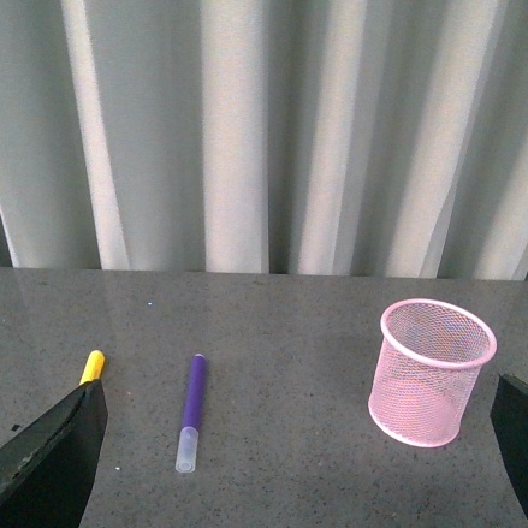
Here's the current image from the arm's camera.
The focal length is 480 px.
**Need to align with the purple pen: what's my horizontal and vertical correction? Answer in centimetres. Return JSON. Count right and down as positive.**
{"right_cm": -5.8, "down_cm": 23.3}

**How far is the pink cup from the end effector fingertips? Answer in centimetres. Return JSON.**
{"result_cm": 36.5}

**The yellow marker left of the gripper? Return JSON.**
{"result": true}

